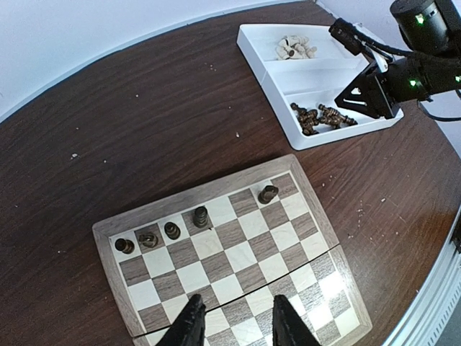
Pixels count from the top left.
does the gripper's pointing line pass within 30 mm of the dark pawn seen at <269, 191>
No.
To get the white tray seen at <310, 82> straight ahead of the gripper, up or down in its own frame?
Up.
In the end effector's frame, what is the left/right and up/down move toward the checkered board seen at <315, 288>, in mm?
Right by 97 mm, down by 152 mm.
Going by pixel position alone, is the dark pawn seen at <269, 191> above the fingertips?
Yes.
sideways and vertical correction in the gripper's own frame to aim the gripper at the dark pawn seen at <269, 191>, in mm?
Right by 34 mm, down by 37 mm.
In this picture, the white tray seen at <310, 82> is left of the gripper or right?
Right.
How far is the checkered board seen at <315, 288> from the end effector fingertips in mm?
224 mm.
